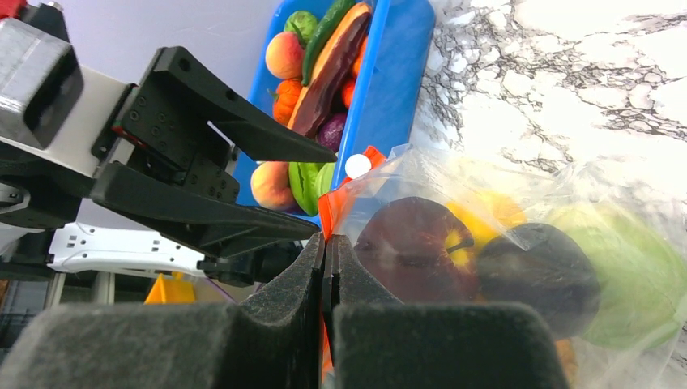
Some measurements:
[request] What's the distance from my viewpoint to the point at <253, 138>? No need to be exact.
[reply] 24cm.
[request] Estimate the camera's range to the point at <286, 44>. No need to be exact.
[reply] 55cm.
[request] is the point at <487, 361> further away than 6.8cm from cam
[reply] Nope.
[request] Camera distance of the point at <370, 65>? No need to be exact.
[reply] 39cm.
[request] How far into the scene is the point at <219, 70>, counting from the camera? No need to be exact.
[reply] 65cm.
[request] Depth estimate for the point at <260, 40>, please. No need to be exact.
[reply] 65cm.
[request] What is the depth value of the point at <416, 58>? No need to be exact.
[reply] 48cm.
